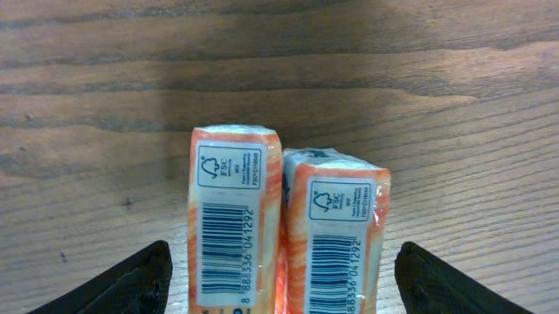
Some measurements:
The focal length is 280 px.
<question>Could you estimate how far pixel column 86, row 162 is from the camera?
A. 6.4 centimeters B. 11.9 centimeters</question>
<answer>B</answer>
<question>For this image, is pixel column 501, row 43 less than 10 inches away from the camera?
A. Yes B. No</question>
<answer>A</answer>
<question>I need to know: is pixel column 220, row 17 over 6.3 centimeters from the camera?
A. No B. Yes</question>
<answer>B</answer>
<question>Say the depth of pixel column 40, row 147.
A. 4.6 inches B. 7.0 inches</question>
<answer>A</answer>
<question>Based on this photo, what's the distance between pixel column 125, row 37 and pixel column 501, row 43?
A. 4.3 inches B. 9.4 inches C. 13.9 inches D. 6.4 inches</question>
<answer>D</answer>
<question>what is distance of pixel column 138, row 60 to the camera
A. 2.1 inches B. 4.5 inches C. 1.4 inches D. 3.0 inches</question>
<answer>B</answer>
